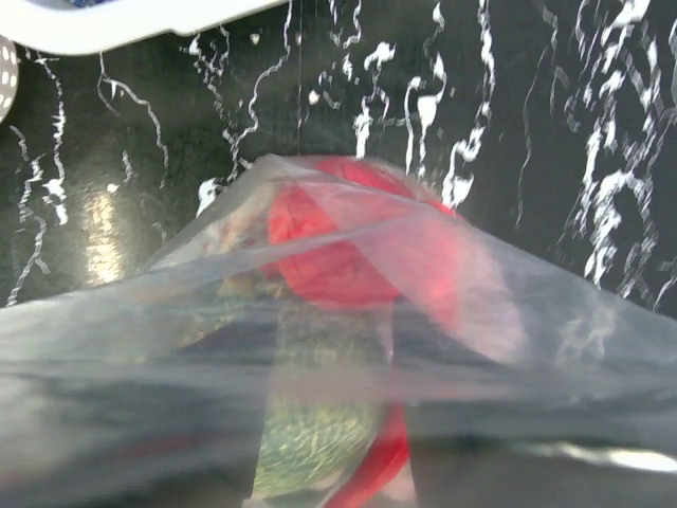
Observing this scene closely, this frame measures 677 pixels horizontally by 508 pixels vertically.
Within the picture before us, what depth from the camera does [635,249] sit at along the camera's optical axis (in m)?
0.35

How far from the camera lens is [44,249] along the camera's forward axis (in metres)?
0.24

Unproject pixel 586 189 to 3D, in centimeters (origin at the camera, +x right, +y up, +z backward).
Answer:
(19.9, 5.5, -32.9)

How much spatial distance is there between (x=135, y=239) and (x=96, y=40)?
5.35 inches

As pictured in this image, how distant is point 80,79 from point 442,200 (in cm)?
24.1

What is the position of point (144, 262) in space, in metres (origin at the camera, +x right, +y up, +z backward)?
(-0.124, -0.003, -0.260)

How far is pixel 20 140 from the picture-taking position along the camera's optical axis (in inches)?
9.16

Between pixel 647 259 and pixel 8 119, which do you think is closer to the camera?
pixel 8 119

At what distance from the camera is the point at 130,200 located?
9.92 inches

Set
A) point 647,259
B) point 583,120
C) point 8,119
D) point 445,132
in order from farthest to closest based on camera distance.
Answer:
1. point 647,259
2. point 583,120
3. point 445,132
4. point 8,119

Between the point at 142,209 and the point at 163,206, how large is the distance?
0.01 m

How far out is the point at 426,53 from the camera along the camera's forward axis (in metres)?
0.28

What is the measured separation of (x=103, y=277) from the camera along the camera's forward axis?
0.26 m

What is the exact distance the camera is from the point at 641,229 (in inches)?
13.77

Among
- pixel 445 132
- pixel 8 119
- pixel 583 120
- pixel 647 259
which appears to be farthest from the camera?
pixel 647 259

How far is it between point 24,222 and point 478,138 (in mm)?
300

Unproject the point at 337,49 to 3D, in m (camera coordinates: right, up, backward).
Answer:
(-0.001, 0.135, -0.265)

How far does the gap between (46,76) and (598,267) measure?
0.42 meters

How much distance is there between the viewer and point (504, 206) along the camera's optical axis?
0.31m

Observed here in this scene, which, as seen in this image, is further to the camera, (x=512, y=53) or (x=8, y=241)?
(x=512, y=53)

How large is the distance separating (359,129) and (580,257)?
0.21 metres

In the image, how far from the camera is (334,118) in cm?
27.2
